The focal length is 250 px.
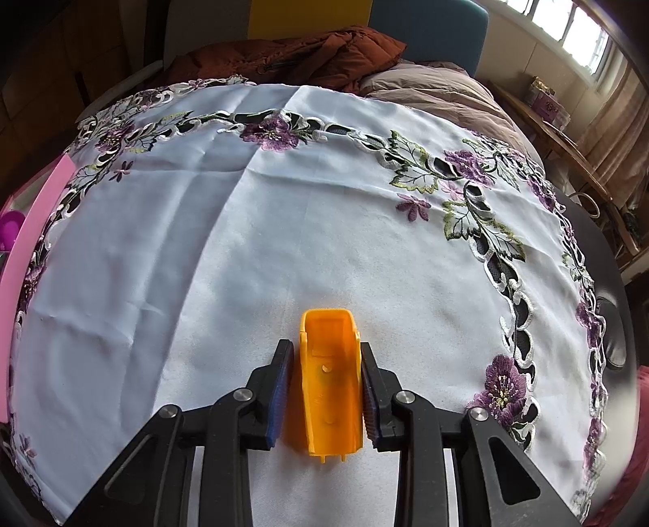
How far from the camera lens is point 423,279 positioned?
0.496 feet

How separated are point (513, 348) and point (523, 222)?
0.146 meters

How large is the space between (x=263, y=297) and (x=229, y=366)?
4.1 cm

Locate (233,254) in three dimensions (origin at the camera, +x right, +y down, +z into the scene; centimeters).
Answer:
(-5.3, -1.7, 14.1)

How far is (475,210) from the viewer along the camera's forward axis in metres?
0.188

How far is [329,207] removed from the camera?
16.6 cm

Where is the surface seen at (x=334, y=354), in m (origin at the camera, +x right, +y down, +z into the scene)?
(0.005, 0.032, 0.109)

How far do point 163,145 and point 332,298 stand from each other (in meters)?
0.221

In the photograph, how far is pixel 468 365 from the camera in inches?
4.99

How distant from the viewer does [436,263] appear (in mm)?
158

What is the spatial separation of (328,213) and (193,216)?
0.093 metres

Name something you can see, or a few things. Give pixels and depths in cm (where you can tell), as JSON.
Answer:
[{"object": "dark round table", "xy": [613, 324]}, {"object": "rust blanket", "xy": [304, 53]}, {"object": "white tablecloth", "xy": [203, 264], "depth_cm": 13.5}, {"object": "orange plastic shell", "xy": [331, 385], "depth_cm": 10.3}, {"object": "pink box wall", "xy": [37, 227]}]

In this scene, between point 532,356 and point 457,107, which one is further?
point 457,107

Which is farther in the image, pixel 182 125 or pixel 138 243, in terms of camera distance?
pixel 182 125

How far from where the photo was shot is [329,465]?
0.318 feet

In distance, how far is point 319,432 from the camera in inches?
3.75

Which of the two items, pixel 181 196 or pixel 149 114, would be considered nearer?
pixel 181 196

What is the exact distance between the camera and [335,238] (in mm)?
155
